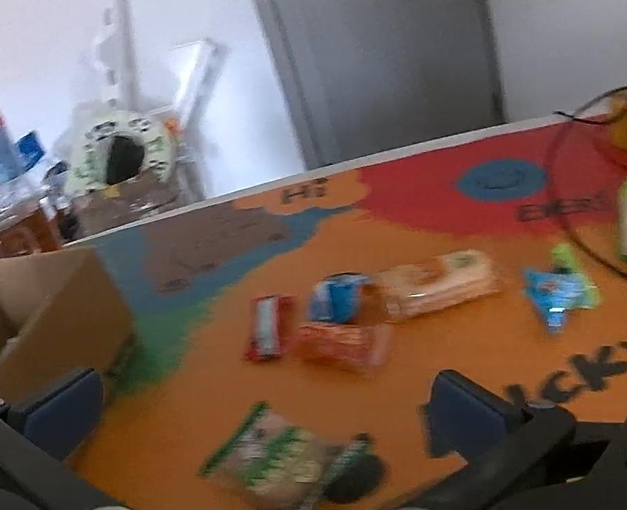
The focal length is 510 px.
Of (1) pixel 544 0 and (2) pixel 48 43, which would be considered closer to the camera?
(1) pixel 544 0

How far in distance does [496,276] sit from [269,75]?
1.714 m

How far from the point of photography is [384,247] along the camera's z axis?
451 millimetres

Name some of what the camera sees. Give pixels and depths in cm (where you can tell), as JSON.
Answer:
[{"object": "cardboard box", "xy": [29, 319]}, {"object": "green-white snack packet", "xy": [284, 460], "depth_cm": 26.4}]

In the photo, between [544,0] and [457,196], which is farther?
[544,0]

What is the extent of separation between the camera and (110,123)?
5.272 ft

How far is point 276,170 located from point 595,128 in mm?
1661

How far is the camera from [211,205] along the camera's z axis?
63.2cm

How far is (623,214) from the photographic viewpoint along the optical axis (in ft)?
1.068

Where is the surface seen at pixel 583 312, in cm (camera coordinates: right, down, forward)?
(18.9, 4.0, 32.1)

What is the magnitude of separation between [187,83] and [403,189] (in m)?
1.483

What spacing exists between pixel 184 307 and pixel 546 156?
40.6cm

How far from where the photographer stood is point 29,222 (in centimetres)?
53.0

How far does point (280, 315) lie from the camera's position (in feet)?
1.264

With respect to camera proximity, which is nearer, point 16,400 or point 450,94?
point 16,400

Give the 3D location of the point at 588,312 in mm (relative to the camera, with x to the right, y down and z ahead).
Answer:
(191, 40, 318)

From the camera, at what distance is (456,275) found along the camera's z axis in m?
0.356

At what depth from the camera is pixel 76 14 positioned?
1693mm
